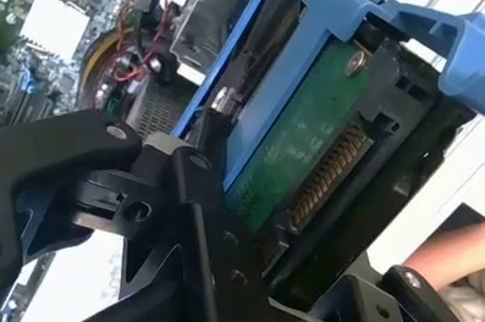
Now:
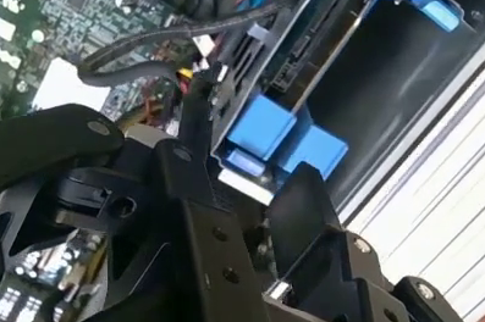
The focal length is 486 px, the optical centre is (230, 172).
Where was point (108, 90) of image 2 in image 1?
[87, 21]
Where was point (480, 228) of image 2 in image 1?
hidden
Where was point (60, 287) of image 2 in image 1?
hidden
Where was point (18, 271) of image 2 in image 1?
hidden
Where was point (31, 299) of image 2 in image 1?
hidden
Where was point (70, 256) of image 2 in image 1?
hidden
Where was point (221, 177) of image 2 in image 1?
[179, 71]
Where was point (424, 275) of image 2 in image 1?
hidden
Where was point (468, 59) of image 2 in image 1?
out of view
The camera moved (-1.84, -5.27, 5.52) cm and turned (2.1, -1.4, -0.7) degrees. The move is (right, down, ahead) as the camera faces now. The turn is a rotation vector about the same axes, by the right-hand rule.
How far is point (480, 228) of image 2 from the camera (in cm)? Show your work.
Same point in image 1: hidden, so can't triangulate
Estimated depth: about 43.3 cm
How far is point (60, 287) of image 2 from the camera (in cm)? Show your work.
Same point in image 1: hidden, so can't triangulate
Estimated depth: about 42.6 cm
